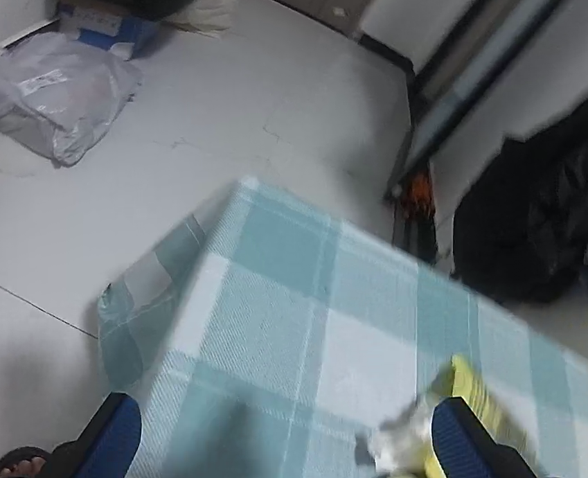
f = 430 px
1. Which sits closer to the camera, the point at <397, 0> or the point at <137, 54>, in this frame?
point at <137, 54>
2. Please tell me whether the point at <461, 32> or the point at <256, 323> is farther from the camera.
point at <461, 32>
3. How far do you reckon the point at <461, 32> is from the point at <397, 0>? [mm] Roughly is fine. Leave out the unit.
466
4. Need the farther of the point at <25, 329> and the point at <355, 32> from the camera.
point at <355, 32>
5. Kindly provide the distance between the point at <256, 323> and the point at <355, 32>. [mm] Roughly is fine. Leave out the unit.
2395
